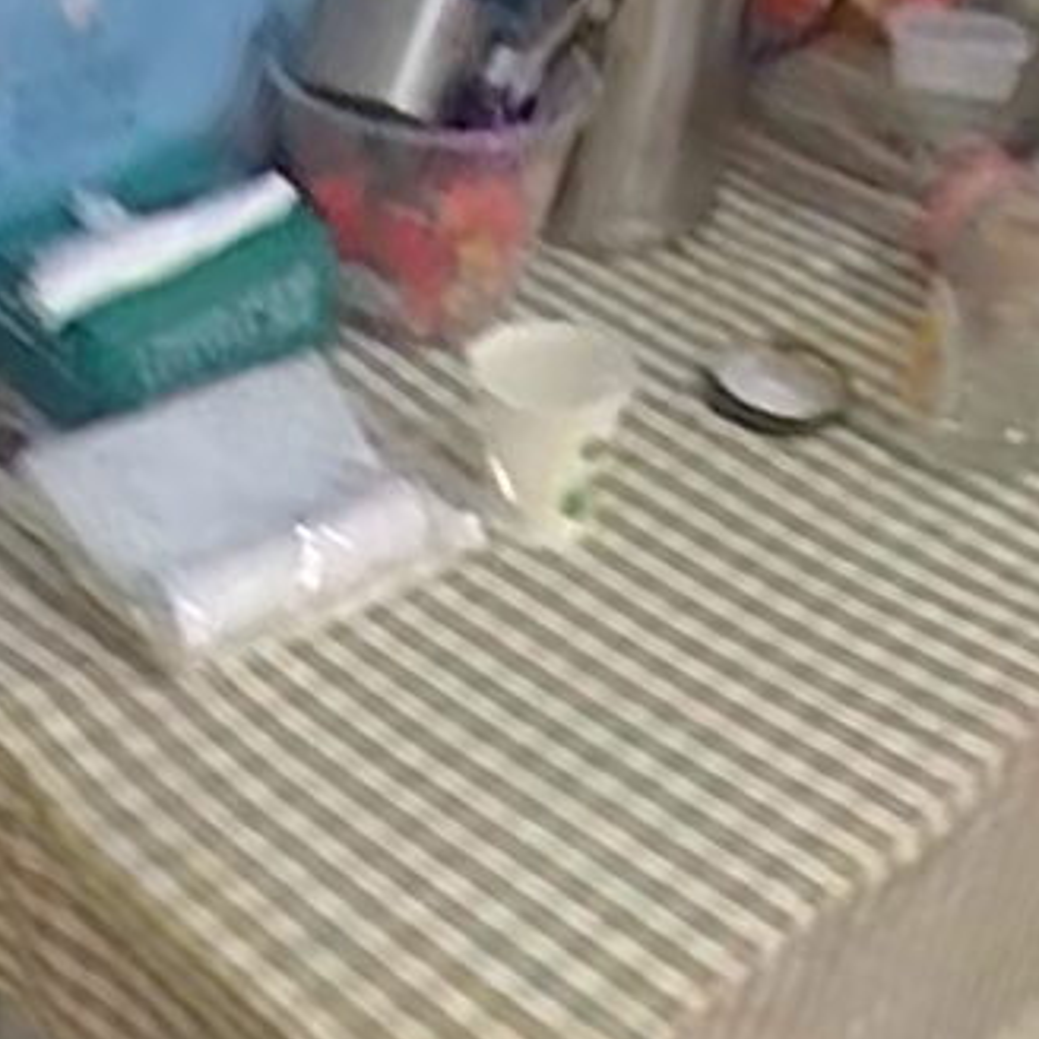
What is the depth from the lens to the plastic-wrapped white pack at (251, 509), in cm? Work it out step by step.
Opposite edges: (17, 460), (484, 545)
True size across the view ≈ 21.6 cm
Size in pixels = √((484 - 17)² + (545 - 460)²) = 475 px
Focal length ≈ 1950 px
Depth = focal length × true size / size in pixels = 1950 × 21.6 / 475 = 88.7 cm
